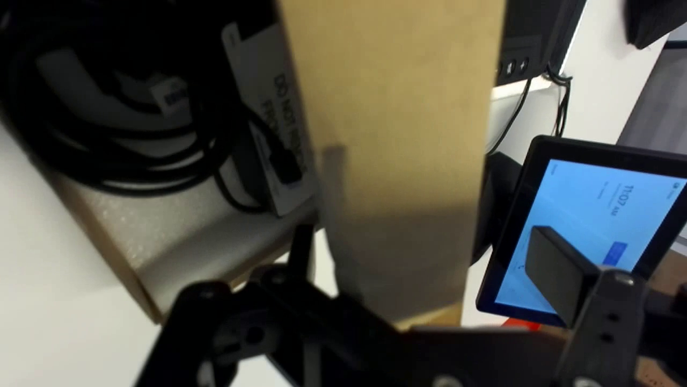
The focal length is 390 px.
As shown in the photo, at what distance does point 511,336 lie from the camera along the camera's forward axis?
95 millimetres

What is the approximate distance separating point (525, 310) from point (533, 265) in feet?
1.29

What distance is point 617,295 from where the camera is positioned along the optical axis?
0.350ft

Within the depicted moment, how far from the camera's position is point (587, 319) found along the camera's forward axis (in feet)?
0.30

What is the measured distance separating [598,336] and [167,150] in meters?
0.19

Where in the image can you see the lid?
[396,150]

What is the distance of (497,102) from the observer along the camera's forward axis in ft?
1.46

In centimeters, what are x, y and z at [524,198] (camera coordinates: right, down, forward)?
(19.6, 0.4, 43.4)

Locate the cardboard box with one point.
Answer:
[121, 266]

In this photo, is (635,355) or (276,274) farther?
(276,274)

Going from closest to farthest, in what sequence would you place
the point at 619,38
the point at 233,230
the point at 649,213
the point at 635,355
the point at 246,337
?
the point at 635,355 → the point at 246,337 → the point at 233,230 → the point at 649,213 → the point at 619,38

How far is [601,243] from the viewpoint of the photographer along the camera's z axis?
441 millimetres

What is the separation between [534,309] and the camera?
493 millimetres

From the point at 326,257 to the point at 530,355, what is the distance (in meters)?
0.27

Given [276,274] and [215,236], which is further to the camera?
[215,236]

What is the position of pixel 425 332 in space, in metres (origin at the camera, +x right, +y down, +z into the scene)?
(0.019, 0.033, 0.096)

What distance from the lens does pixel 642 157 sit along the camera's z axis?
393 millimetres

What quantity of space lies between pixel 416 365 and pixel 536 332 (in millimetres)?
39

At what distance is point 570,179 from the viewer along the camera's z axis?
41.5cm
